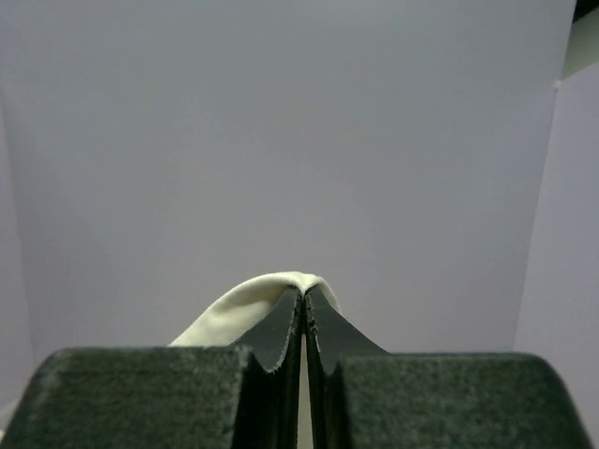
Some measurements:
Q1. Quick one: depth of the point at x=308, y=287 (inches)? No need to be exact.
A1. 5in

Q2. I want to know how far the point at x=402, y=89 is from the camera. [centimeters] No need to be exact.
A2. 68cm

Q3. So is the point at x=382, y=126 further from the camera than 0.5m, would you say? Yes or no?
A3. yes

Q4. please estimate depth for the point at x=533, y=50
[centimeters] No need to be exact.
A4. 62cm

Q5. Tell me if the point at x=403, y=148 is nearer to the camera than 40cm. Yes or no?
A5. no

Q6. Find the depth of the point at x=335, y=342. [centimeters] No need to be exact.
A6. 8cm

